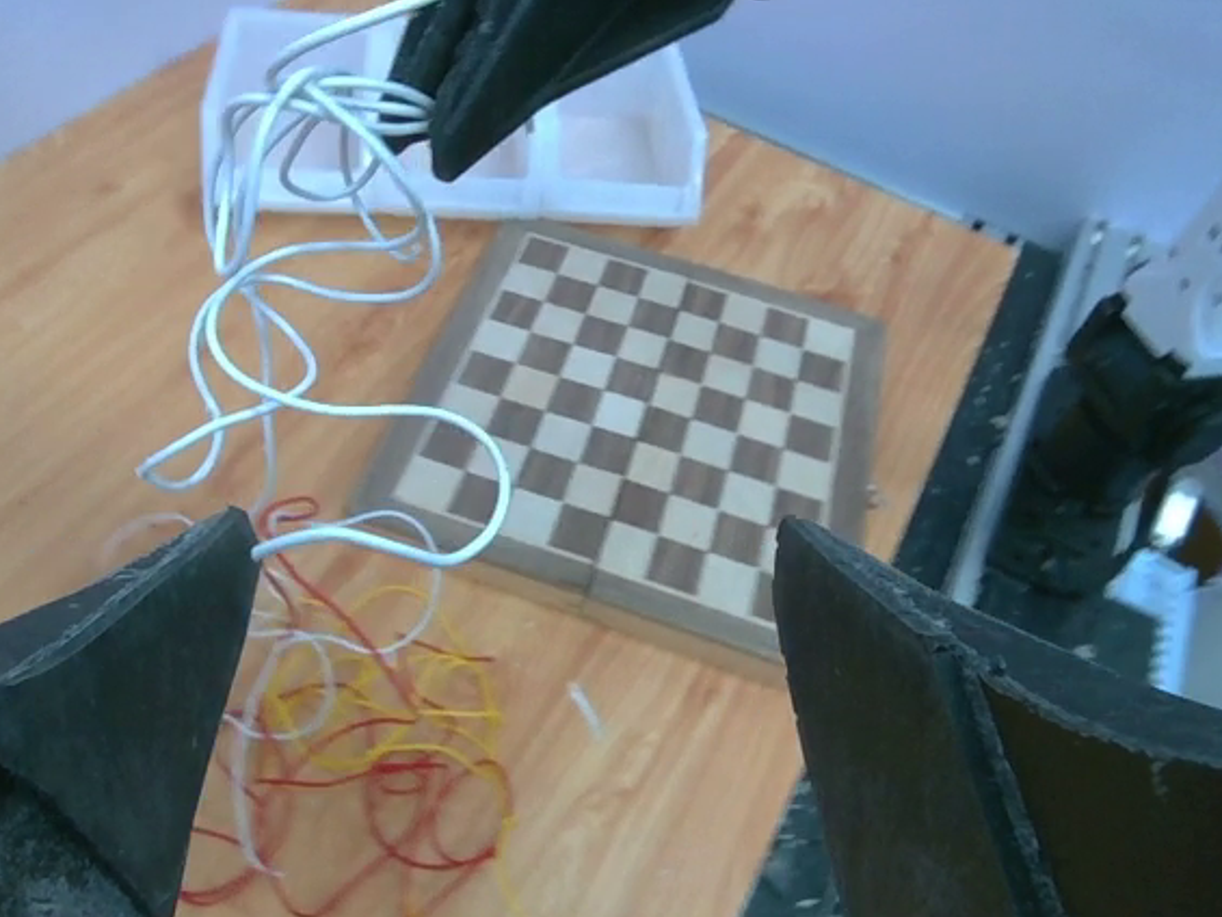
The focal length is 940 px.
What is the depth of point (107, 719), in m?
0.096
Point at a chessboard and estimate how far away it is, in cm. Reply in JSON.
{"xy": [665, 383], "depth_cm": 60.7}
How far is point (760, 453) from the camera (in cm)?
58.0
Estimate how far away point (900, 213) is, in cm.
78.8
